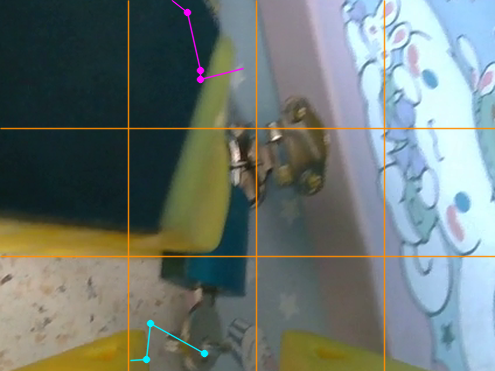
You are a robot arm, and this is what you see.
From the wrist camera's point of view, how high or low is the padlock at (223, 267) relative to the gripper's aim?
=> Up 1.3 cm.
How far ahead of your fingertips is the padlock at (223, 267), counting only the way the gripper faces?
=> 1.1 cm.
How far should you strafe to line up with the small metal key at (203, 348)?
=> Left 0.2 cm.
